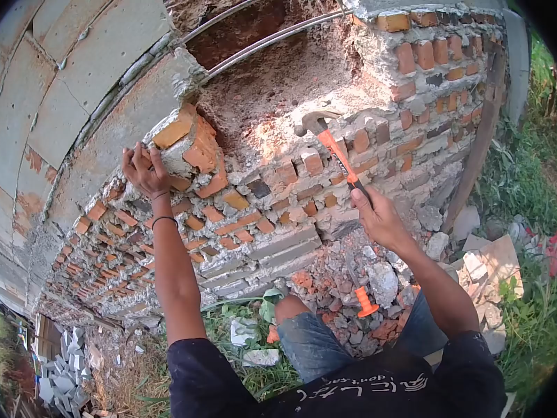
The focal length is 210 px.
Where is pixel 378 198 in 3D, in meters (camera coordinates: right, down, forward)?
(0.164, -0.017, 0.323)

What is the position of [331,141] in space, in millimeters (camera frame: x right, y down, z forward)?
(84, -106, 320)

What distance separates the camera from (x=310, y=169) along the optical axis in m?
0.540

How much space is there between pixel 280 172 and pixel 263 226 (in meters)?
0.213

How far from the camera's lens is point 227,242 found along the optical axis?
0.693 meters

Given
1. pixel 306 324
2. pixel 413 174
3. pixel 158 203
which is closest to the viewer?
pixel 158 203

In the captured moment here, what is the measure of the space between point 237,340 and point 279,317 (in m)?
0.433

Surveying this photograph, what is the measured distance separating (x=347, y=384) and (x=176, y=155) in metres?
0.533

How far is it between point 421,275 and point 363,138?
363mm

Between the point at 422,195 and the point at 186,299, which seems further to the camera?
the point at 422,195

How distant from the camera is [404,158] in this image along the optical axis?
1.925ft

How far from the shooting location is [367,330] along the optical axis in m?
0.670

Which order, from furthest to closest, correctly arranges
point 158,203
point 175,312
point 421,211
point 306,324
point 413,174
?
point 421,211, point 413,174, point 306,324, point 158,203, point 175,312

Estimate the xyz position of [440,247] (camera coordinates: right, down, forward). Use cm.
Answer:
(58.1, 12.9, 59.1)

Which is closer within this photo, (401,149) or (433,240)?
(401,149)

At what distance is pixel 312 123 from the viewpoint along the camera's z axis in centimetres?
31.3

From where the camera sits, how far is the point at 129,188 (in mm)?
433

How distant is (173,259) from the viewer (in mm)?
337

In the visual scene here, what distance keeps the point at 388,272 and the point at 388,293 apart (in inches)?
2.78

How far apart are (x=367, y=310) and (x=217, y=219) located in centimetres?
56.3

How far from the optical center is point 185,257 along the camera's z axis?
1.174ft

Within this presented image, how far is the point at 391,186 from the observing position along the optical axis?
0.660 m

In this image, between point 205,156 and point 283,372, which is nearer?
point 205,156
